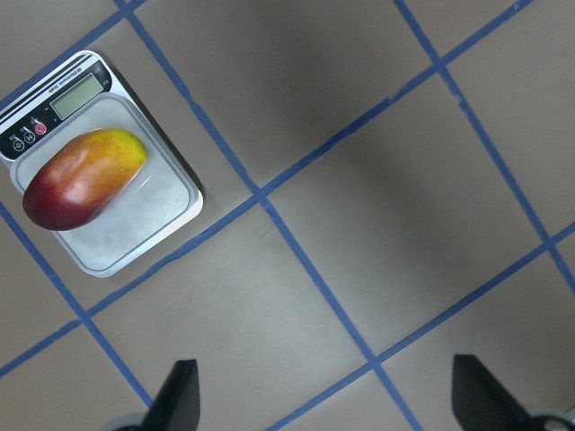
true distance the spot at pixel x=361, y=179 to the spot at pixel x=108, y=309	32 cm
camera range to the spot at pixel x=144, y=398	48 cm
viewer distance to the spot at pixel x=361, y=179	46 cm
